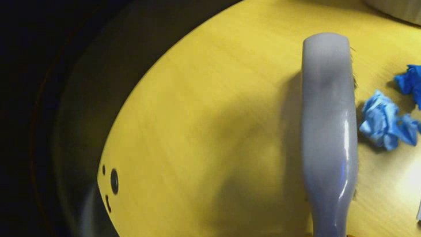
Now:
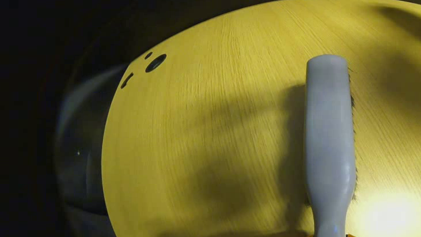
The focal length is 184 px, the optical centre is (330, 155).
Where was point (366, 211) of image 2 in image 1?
out of view
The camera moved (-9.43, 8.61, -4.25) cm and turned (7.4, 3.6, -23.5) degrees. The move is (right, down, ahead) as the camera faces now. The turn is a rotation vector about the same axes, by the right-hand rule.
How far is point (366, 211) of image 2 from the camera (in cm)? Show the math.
Match in image 1: out of view, so can't triangulate
Depth ≈ 14.9 cm
